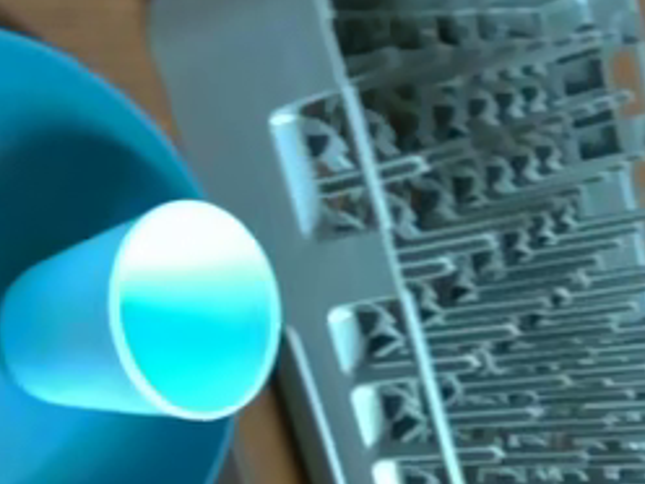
### Identify the one closer to the camera: pixel (386, 256) or pixel (279, 430).
pixel (386, 256)

### Pixel (308, 456) or pixel (149, 157): which one is nearer the camera?
pixel (149, 157)

### How far into the scene is pixel (342, 274), counting from the camera? Report lengths in metres.
roughly 0.393 m

### distance camera pixel (331, 360)
Report lengths in metres.
roughly 0.407 m

### Say the depth of pixel (599, 334). Report lengths in metres.
roughly 0.748 m

